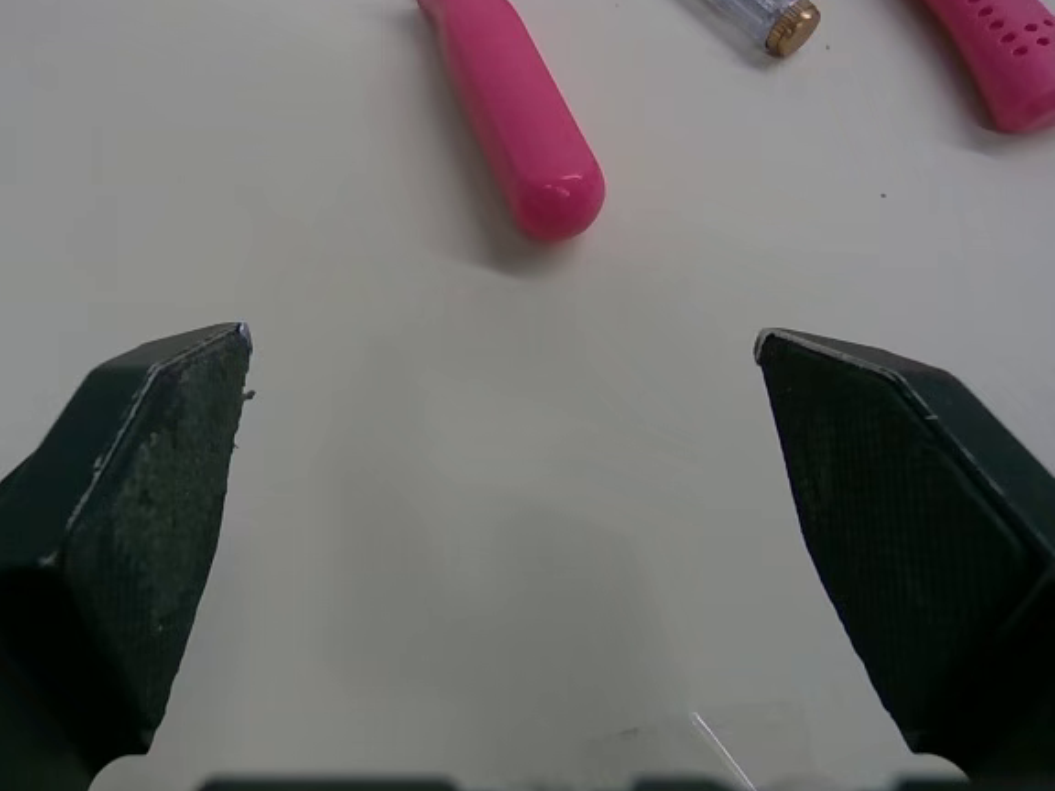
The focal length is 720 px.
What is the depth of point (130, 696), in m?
0.06
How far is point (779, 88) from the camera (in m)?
0.18
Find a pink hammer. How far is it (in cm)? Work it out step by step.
Position in the image: (544, 165)
Edge pixels: (465, 107), (546, 69)
Span in pixels = sqrt((546 - 465)**2 + (107 - 69)**2) = 89 px
Physical span ~ 2.0 cm
Depth = focal length * physical span / span in pixels = 720 * 2.0 / 89 = 16.2 cm
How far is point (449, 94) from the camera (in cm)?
18.5
